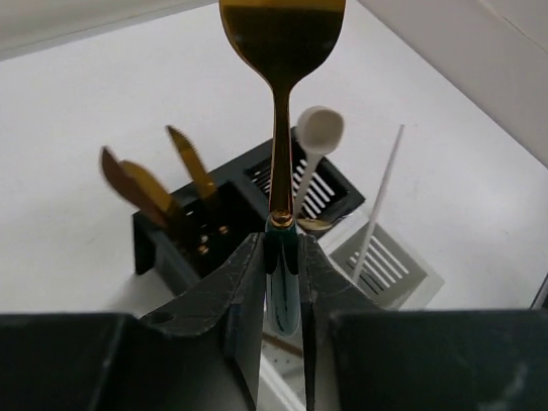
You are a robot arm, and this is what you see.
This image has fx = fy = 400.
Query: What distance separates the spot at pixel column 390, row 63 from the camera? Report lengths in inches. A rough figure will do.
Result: Estimated at 29 inches.
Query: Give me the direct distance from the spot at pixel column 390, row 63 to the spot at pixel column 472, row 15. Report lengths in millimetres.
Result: It's about 160 millimetres.
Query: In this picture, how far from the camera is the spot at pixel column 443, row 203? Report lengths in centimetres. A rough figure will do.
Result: 59 centimetres or so.
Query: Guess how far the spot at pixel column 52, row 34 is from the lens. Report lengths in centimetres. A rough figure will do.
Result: It's roughly 56 centimetres from the lens.
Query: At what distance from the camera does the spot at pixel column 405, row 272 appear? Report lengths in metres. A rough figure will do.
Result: Approximately 0.37 metres.
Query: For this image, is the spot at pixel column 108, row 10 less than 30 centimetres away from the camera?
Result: Nope.
